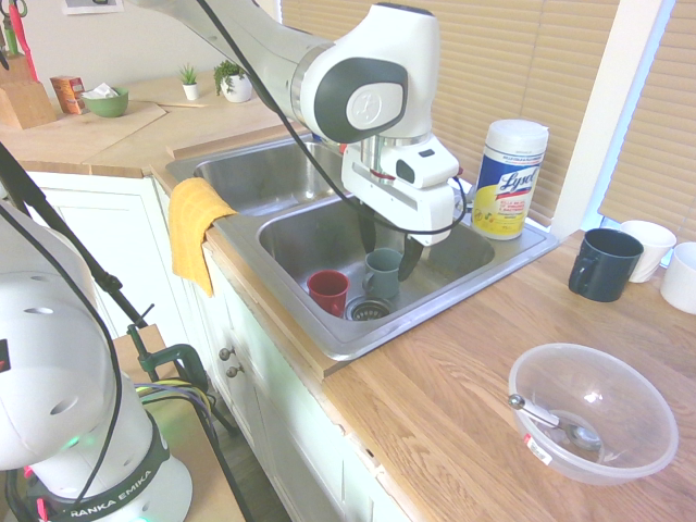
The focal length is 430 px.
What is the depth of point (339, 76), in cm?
40.1
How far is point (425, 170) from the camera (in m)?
0.484
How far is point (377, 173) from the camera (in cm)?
54.7
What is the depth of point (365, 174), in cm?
59.9
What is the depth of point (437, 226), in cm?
51.7
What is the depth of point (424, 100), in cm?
47.8
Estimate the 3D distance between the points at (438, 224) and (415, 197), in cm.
4.4
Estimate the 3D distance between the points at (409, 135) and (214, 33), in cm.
23.0
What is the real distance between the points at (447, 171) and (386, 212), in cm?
11.4
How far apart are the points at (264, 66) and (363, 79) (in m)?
0.132
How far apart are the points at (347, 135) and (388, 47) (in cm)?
9.6
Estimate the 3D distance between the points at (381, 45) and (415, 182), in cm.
14.7
